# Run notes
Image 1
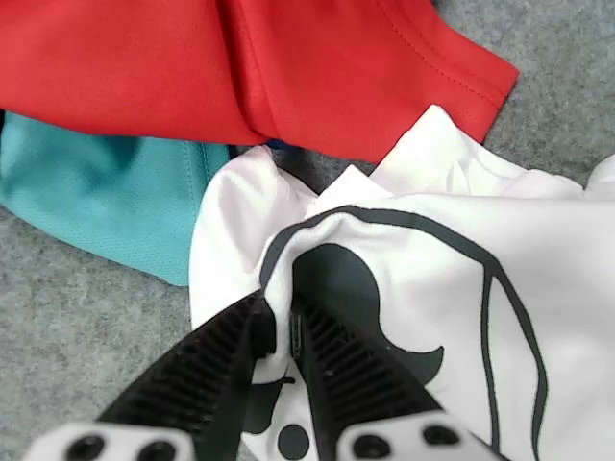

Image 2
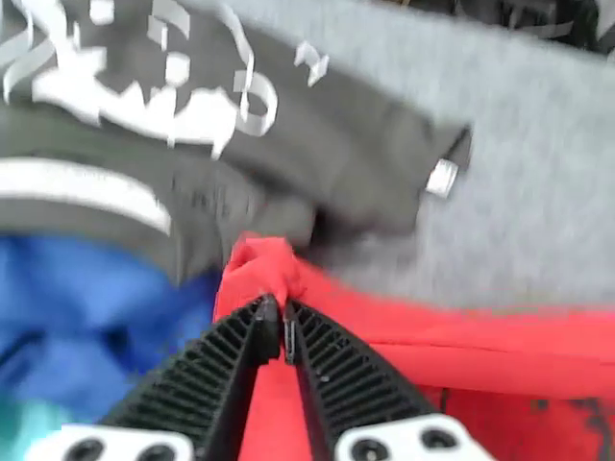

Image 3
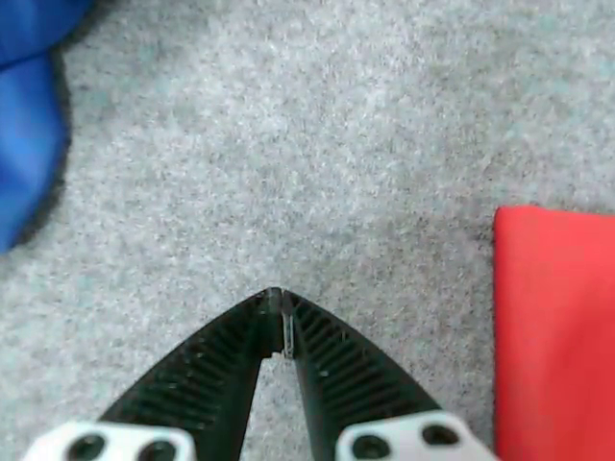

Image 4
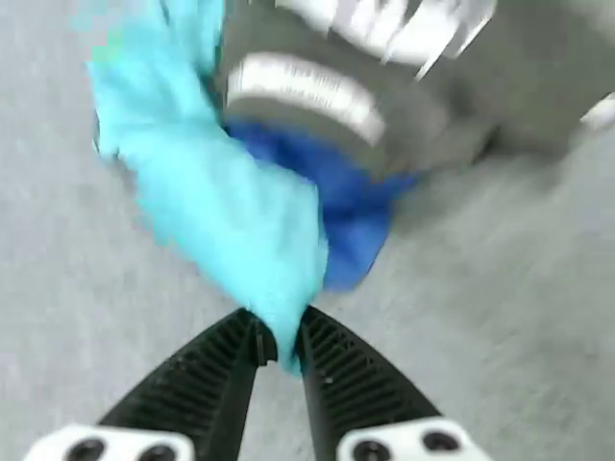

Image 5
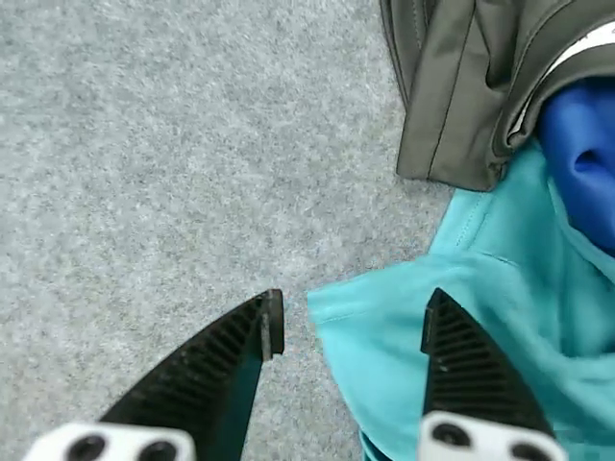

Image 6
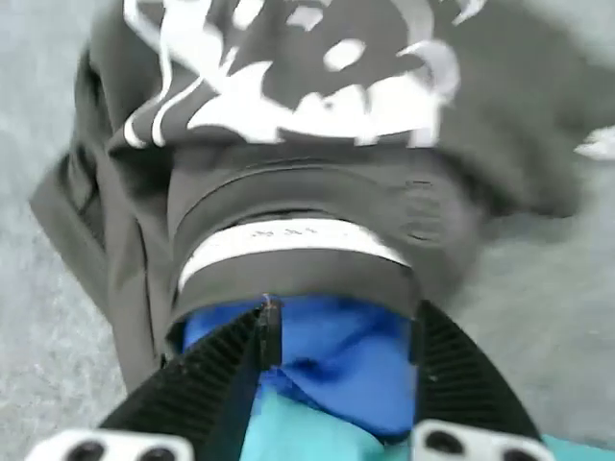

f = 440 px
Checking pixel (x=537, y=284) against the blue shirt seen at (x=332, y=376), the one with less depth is the blue shirt seen at (x=332, y=376).
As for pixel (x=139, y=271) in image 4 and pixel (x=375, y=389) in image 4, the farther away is pixel (x=139, y=271) in image 4.
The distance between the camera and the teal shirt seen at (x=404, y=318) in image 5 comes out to 21 centimetres.
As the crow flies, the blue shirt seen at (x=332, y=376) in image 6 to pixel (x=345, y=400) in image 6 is 1 centimetre.
